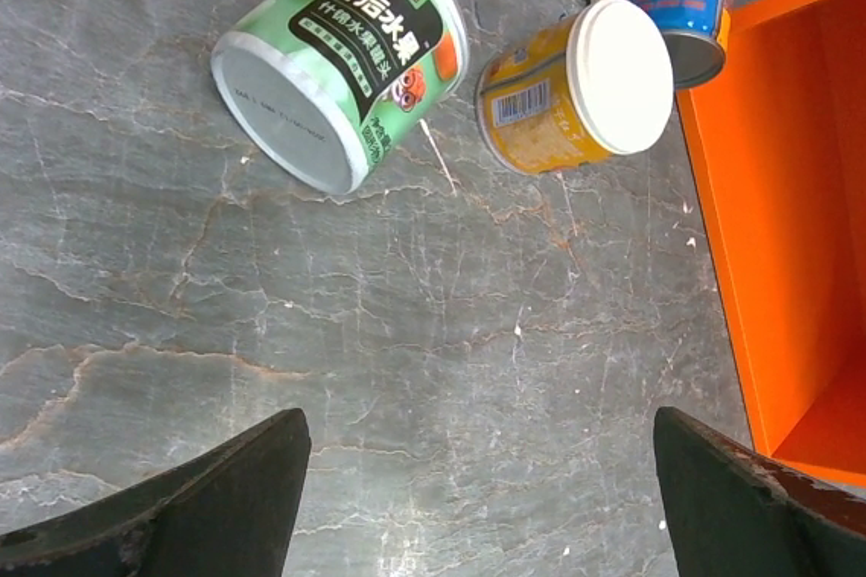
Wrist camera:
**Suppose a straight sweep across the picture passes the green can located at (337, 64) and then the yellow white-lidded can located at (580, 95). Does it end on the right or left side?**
Right.

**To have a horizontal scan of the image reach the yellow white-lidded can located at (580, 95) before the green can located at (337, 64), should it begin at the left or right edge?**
Right.

